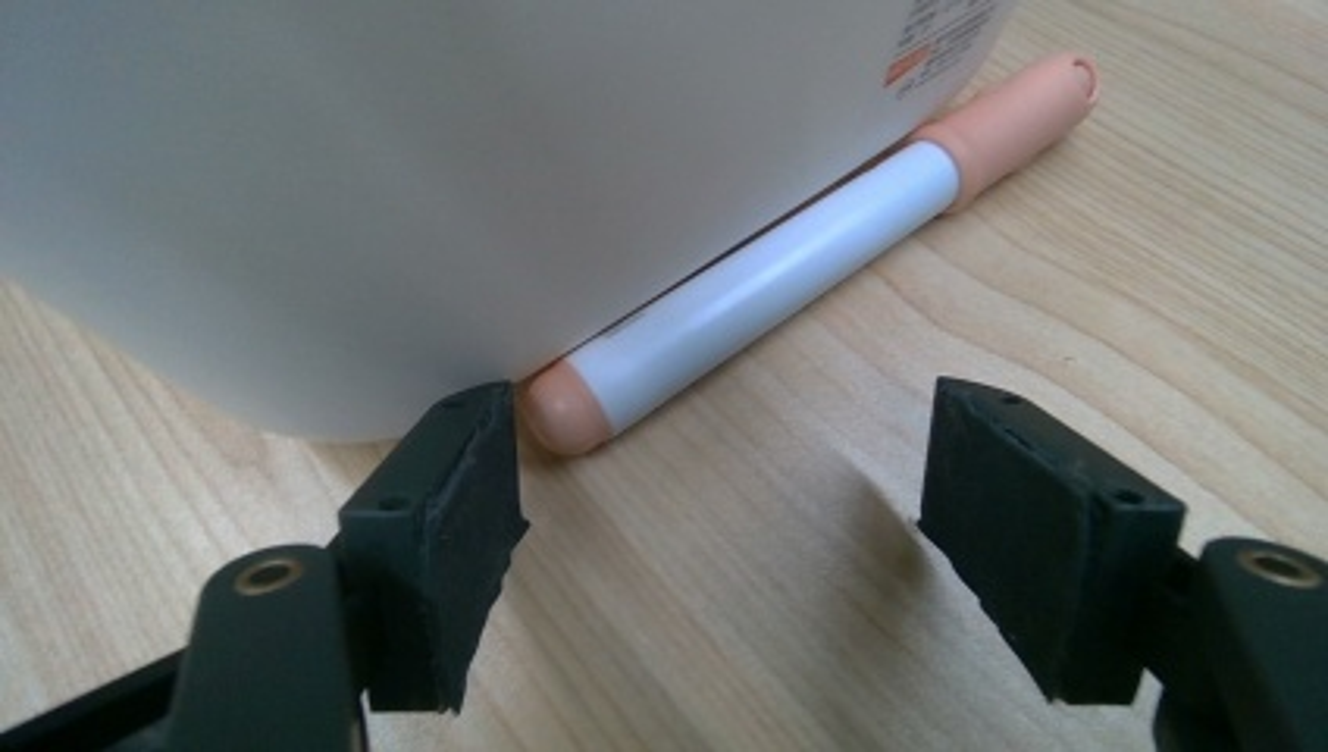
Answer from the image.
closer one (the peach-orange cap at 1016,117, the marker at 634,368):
the marker
